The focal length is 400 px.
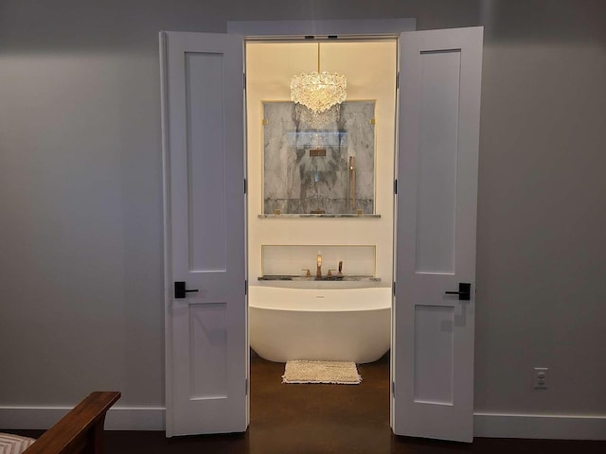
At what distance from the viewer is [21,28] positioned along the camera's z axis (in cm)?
237

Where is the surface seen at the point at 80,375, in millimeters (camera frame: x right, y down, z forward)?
(-1399, 930, 2488)

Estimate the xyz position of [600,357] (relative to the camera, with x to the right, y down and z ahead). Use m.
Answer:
(1.77, 0.78, 2.36)

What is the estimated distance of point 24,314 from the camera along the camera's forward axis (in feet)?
8.13

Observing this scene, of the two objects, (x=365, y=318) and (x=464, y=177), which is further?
(x=365, y=318)

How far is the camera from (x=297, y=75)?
158 inches

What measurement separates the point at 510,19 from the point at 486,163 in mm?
832

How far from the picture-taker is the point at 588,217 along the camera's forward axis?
7.63 ft

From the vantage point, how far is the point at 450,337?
228 centimetres

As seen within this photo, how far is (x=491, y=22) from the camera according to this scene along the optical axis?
2.30m

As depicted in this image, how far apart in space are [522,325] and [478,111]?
1.30 m

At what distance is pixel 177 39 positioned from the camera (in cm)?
222

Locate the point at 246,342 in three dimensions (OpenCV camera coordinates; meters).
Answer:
(-0.34, 0.70, 2.40)

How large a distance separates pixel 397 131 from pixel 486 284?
41.6 inches

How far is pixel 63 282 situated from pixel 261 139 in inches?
92.1

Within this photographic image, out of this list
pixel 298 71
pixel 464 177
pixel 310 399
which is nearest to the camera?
pixel 464 177

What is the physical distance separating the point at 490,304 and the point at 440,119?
1.14 m

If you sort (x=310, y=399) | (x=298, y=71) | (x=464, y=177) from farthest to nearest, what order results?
(x=298, y=71), (x=310, y=399), (x=464, y=177)

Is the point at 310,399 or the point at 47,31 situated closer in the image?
the point at 47,31

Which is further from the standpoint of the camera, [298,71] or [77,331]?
[298,71]

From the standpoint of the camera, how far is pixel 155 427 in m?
2.47

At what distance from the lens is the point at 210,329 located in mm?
2342

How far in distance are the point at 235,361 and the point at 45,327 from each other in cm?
123
